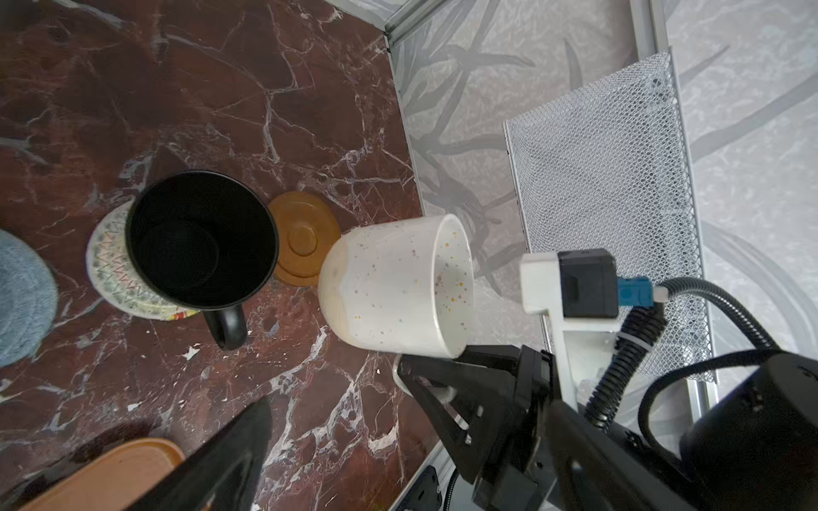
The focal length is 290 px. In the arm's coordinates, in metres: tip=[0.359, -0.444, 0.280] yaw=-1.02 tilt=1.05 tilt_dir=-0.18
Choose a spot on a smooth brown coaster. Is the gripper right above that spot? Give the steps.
Smooth brown coaster: pixel (300, 241)
Spot straight below the gripper: (183, 362)
Error right in the picture ~ 0.098 m
Error up in the picture ~ 0.124 m
Picture right, in the arm's axes = (cos(yaw), sin(yaw)) = (cos(-1.02), sin(-1.02)) = (0.523, -0.852)
Picture up, in the arm's axes = (-sin(yaw), cos(yaw)) = (0.852, 0.523)
Move = error right * picture right + error up * picture up = 0.098 * (0.523, -0.852) + 0.124 * (0.852, 0.523) = (0.157, -0.019) m
Target = tip + move = (0.359, -0.444) + (0.157, -0.019) = (0.516, -0.463) m
Distance to move = sqrt(0.157**2 + (-0.019)**2) = 0.158 m
Lined up (within 0.02 m)? 0.158 >= 0.02, so no
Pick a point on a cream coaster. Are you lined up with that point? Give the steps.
Cream coaster: pixel (105, 265)
Spot straight below the gripper: (183, 362)
Error right in the picture ~ -0.062 m
Error up in the picture ~ 0.073 m
Picture right, in the arm's axes = (cos(yaw), sin(yaw)) = (cos(-1.02), sin(-1.02)) = (0.523, -0.852)
Picture up, in the arm's axes = (-sin(yaw), cos(yaw)) = (0.852, 0.523)
Move = error right * picture right + error up * picture up = -0.062 * (0.523, -0.852) + 0.073 * (0.852, 0.523) = (0.030, 0.091) m
Target = tip + move = (0.359, -0.444) + (0.030, 0.091) = (0.389, -0.353) m
Distance to move = sqrt(0.030**2 + 0.091**2) = 0.096 m
Lined up (within 0.02 m)? 0.096 >= 0.02, so no
